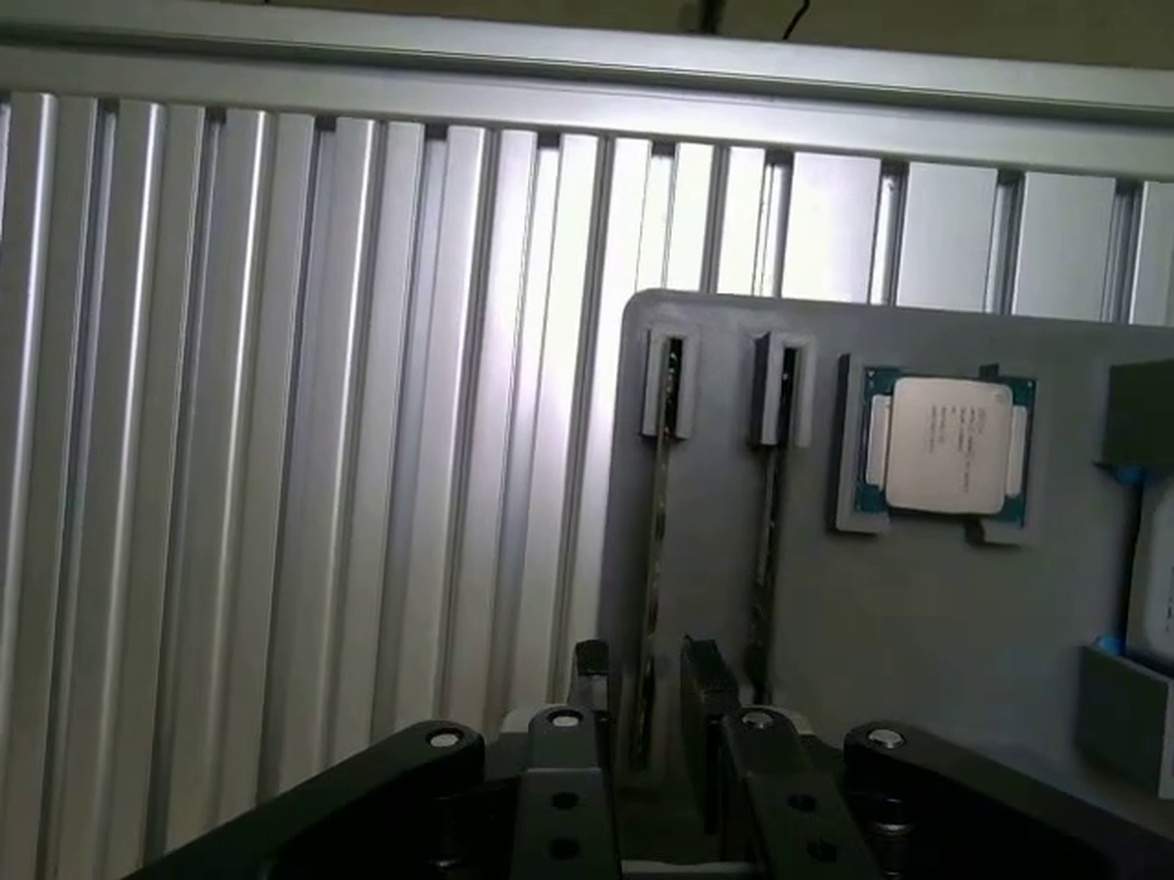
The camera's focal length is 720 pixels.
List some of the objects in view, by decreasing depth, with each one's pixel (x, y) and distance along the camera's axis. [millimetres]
1. gray plastic tray: [945, 633], 239 mm
2. silver computer processor: [949, 440], 225 mm
3. white device: [1151, 605], 220 mm

